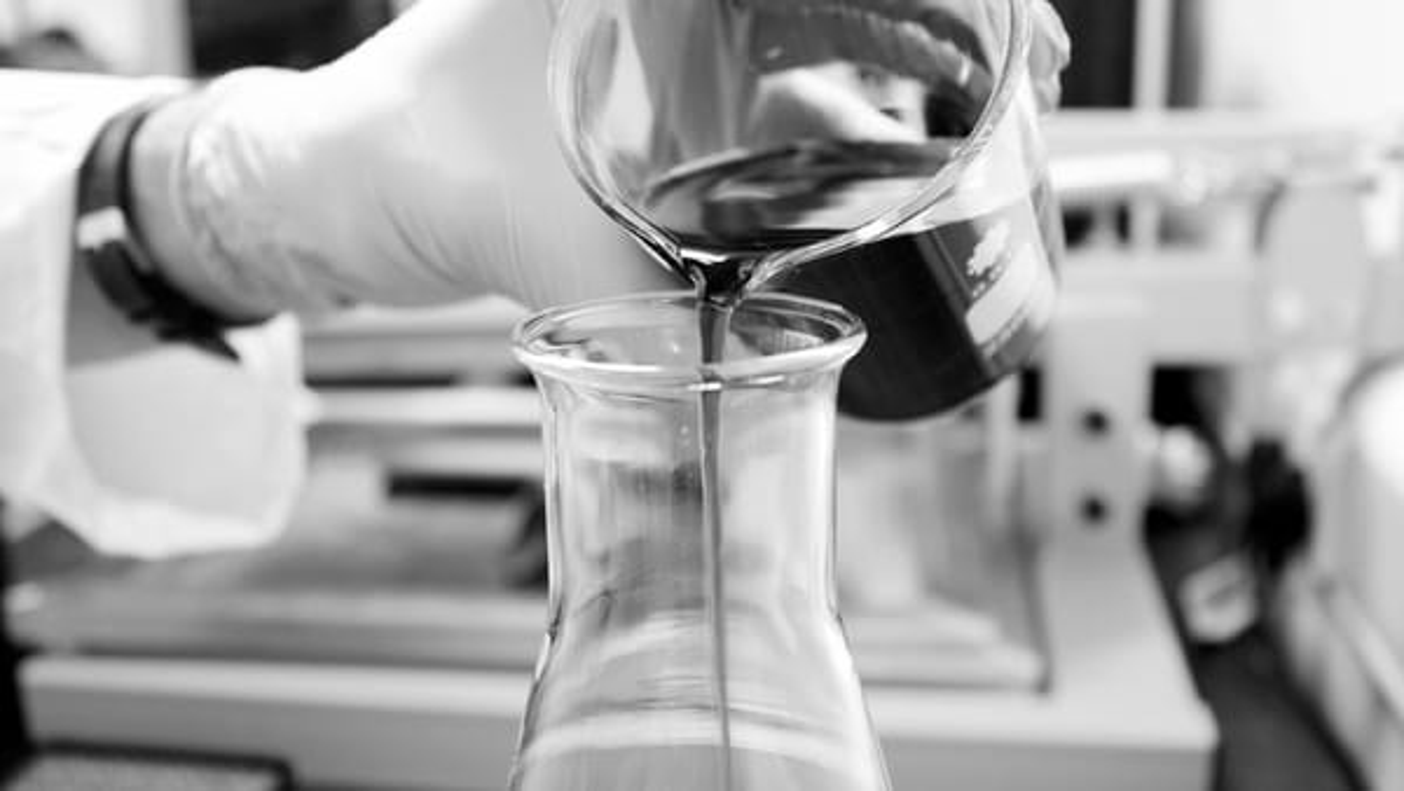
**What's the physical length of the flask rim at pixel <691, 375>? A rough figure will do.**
56mm.

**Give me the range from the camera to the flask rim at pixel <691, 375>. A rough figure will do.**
343mm.

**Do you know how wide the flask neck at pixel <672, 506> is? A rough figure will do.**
47mm.

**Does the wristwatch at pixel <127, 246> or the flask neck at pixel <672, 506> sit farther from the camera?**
The wristwatch.

